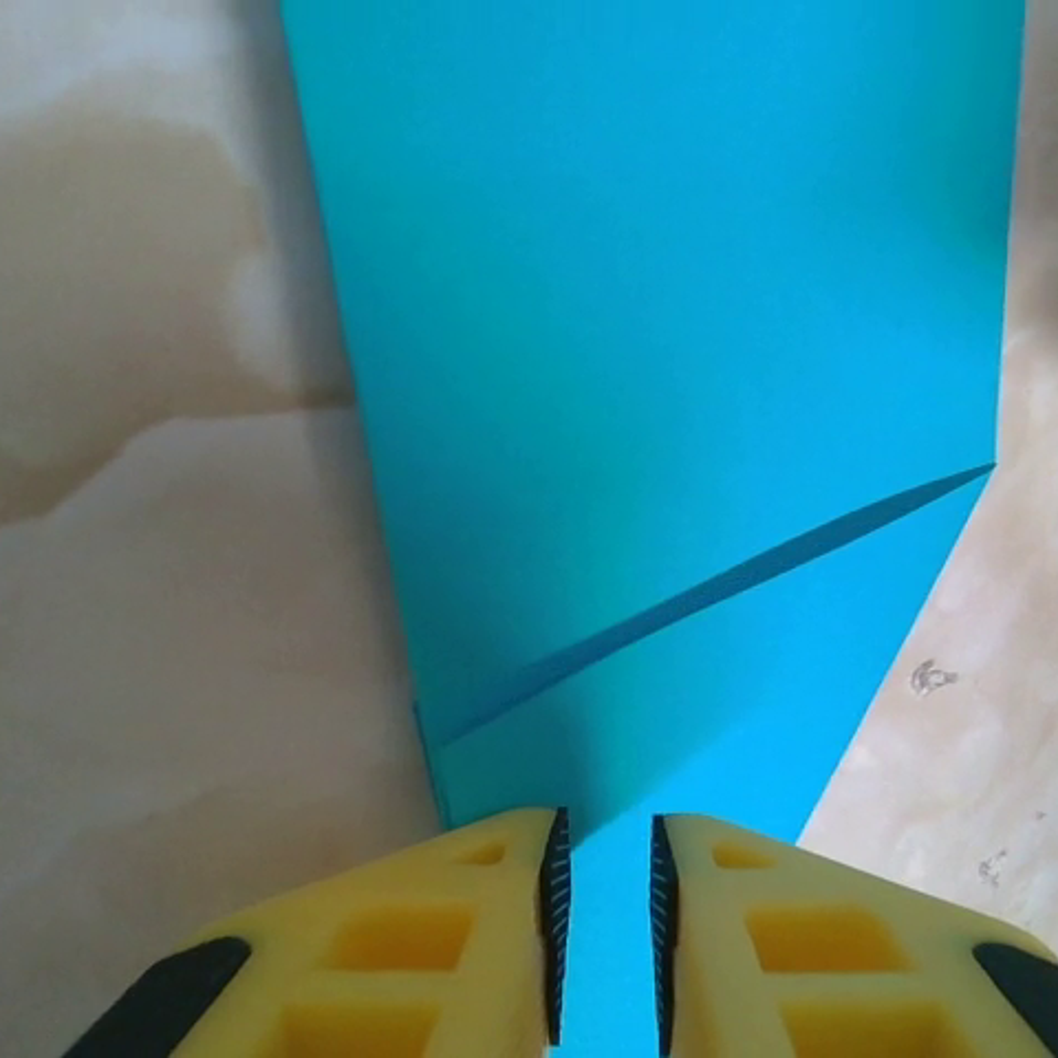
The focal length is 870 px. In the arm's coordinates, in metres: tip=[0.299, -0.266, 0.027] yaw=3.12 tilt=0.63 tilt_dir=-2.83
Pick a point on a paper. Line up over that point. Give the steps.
Paper: pixel (664, 331)
Spot straight below the gripper: (562, 809)
Error right in the picture: about 0.012 m
Error up in the picture: about 0.054 m
Picture right, in the arm's axes = (cos(yaw), sin(yaw)) = (cos(3.12), sin(3.12)) = (-1.000, 0.022)
Picture up, in the arm's axes = (-sin(yaw), cos(yaw)) = (-0.022, -1.000)
Move = error right * picture right + error up * picture up = 0.012 * (-1.000, 0.022) + 0.054 * (-0.022, -1.000) = (-0.013, -0.054) m
Target = tip + move = (0.299, -0.266) + (-0.013, -0.054) = (0.286, -0.320) m
Distance to move = sqrt((-0.013)^2 + (-0.054)^2) = 0.056 m
Already lined up (within 0.02 m)? 0.056 >= 0.02, so no
